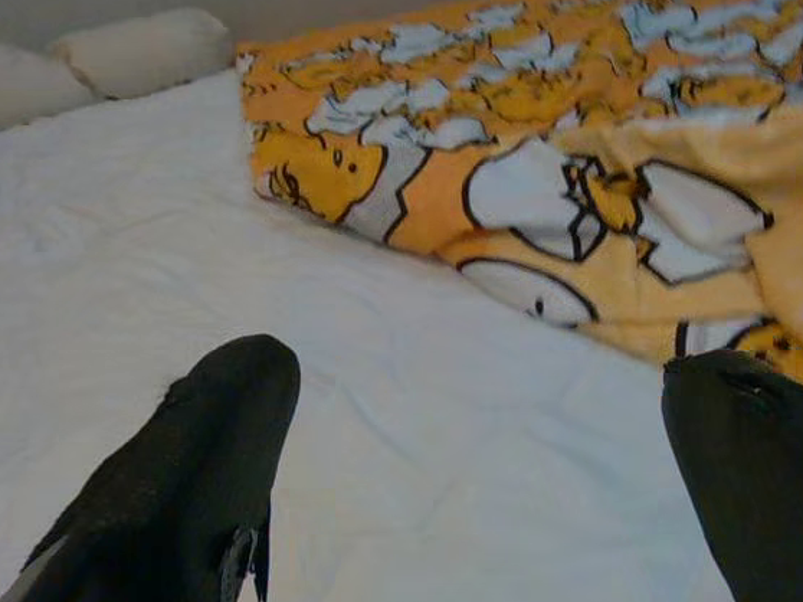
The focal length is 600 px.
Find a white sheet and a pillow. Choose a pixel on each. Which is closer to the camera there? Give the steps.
White sheet: at (482, 506), depth ≈ 30.9 cm
Pillow: at (102, 61), depth ≈ 101.7 cm
Depths: 30.9 < 101.7
Closer: white sheet
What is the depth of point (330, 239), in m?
0.539
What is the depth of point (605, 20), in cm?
93.5
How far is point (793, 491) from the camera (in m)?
0.068
